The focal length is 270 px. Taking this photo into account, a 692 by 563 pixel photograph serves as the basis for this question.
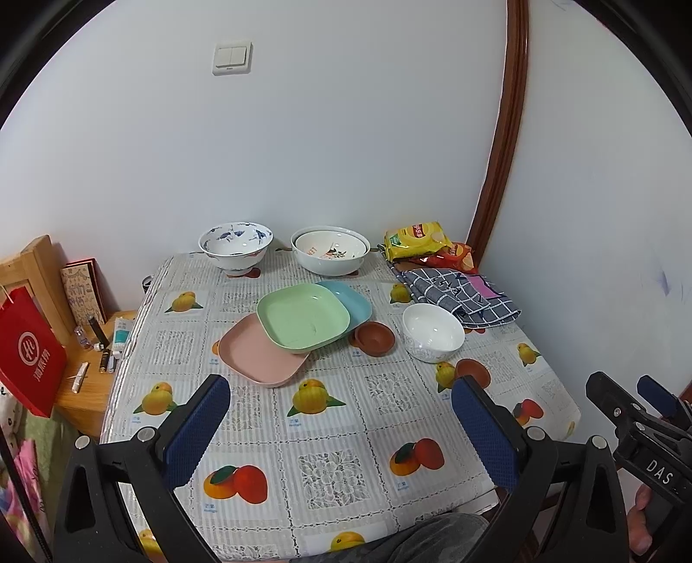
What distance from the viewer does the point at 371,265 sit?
0.701 m

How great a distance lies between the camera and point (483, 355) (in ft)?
1.591

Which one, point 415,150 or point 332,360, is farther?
point 415,150

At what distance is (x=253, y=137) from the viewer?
0.524 metres

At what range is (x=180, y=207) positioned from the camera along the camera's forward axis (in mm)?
572

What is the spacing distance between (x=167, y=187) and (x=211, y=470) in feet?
2.093

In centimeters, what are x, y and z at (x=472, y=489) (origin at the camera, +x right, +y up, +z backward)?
(18.0, -26.0, -26.8)

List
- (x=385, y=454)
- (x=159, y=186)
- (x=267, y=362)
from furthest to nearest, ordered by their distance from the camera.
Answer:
(x=159, y=186) > (x=267, y=362) > (x=385, y=454)

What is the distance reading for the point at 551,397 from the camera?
0.397 m

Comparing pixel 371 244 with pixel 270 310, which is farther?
pixel 371 244

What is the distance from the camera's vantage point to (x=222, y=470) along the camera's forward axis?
26.2cm

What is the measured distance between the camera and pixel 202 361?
389mm

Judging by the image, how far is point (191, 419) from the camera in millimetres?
74

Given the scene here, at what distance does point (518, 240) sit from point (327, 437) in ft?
2.502

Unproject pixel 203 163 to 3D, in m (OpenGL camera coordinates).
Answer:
(-0.338, 0.336, -0.526)

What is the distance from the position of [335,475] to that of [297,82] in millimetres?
754

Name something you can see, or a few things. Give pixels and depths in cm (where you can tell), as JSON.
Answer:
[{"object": "blue-patterned bowl", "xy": [236, 245], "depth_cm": 63.9}, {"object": "folded checked cloth", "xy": [459, 295]}, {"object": "large white bowl", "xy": [331, 249], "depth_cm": 70.9}, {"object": "green plate", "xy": [303, 315], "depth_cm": 46.2}, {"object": "fruit-print table", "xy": [329, 468], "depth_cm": 29.2}, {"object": "red bag", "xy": [26, 351]}]

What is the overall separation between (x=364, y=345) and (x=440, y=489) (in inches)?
10.20
